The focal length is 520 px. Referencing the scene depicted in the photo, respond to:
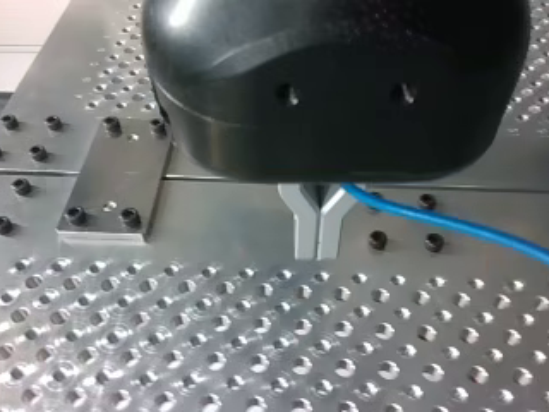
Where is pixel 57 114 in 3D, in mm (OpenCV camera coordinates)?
(-151, -64, 367)

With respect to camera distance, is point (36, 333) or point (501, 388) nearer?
point (501, 388)

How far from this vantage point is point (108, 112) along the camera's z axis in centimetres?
36.9

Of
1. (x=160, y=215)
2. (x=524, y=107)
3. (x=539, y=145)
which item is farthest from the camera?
(x=524, y=107)

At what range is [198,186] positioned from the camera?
1.046ft

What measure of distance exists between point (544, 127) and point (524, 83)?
0.051m

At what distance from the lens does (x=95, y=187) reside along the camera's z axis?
31.3 centimetres

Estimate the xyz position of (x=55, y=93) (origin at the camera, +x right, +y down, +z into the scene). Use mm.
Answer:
(-158, -81, 383)

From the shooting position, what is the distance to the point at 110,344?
0.815 ft

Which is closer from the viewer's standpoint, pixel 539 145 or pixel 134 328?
pixel 134 328

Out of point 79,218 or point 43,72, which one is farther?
point 43,72

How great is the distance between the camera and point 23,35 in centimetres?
157.8

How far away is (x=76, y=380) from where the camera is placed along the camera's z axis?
23.7 cm

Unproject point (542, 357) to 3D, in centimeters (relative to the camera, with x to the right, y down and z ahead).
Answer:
(12.6, 7.1, 24.2)

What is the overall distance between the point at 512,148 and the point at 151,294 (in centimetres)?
24.3

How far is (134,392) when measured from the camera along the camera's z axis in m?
0.232

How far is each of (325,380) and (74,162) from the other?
0.209m

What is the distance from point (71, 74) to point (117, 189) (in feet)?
0.453

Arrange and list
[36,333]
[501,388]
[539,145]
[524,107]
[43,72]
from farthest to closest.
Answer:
[43,72], [524,107], [539,145], [36,333], [501,388]

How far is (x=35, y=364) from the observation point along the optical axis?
0.242 meters

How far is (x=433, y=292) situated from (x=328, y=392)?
77 mm

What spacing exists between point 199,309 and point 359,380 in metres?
0.085

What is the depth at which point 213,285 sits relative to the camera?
270mm
